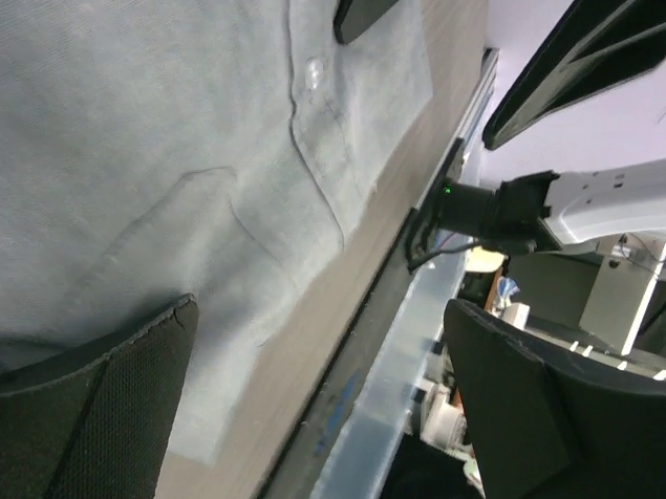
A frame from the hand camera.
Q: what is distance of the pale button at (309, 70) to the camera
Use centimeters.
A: 18.6 centimetres
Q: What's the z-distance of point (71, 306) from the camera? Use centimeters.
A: 10.8 centimetres
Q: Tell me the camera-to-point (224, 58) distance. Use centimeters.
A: 14.4 centimetres
